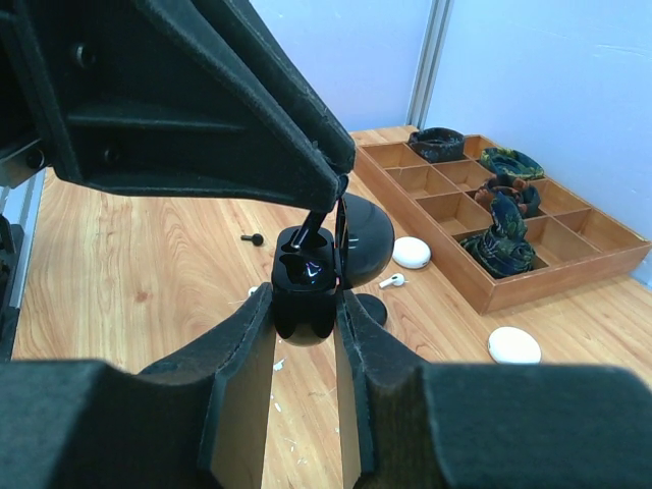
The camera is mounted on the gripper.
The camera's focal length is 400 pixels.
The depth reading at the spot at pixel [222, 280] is 45.9 cm.
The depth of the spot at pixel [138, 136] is 12.1 cm.
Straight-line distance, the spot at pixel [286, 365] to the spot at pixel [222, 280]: 13.7 cm.
